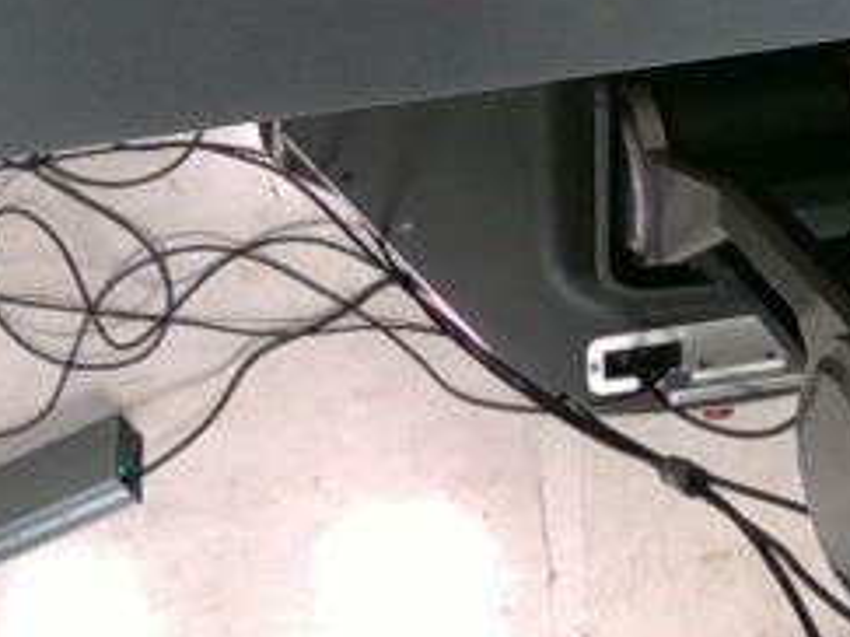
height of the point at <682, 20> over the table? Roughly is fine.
About 0 cm
